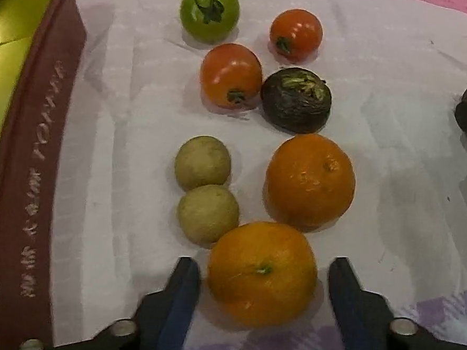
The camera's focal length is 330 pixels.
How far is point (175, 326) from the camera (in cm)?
8.4
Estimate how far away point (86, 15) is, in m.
0.190
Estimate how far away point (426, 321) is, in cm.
13.0
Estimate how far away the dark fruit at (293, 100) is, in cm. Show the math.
True size: about 3.5 cm
Endpoints: (261, 100), (331, 100)
Apparent size = 331 - 261 = 70 px
Depth = focal length * true size / apparent size = 330 * 3.5 / 70 = 16.5 cm
